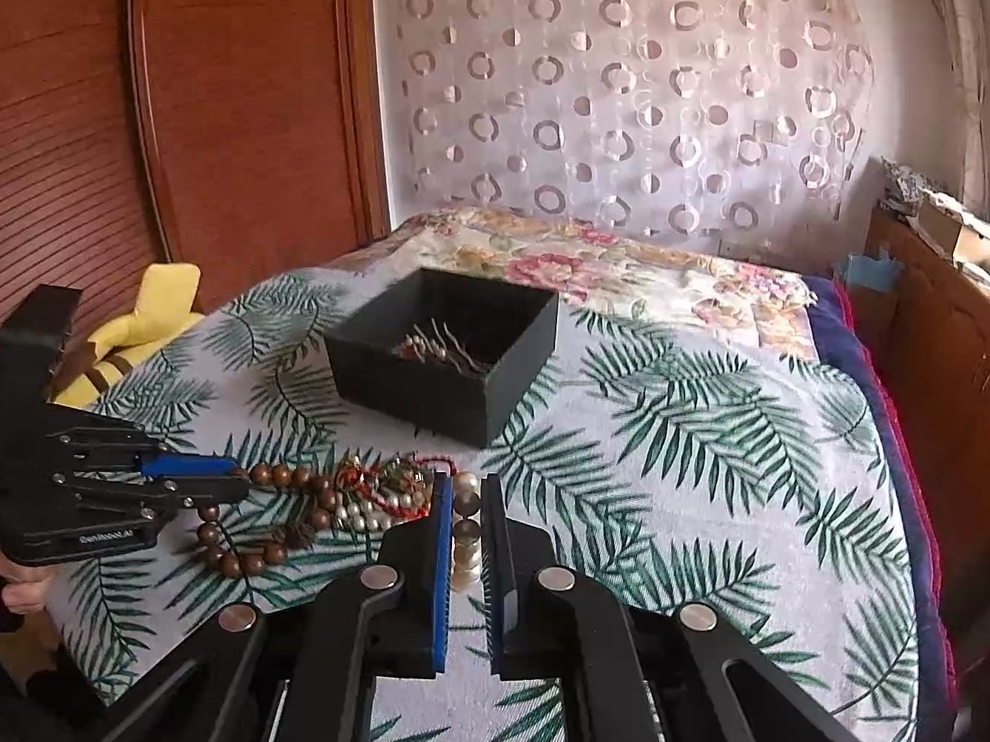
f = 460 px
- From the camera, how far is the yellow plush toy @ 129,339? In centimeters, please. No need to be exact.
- 58 cm
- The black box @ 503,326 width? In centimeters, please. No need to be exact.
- 14 cm
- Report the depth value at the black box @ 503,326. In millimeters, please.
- 369 mm
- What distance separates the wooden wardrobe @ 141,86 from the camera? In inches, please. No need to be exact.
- 24 in
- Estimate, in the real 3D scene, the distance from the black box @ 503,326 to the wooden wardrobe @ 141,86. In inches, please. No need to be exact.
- 36 in
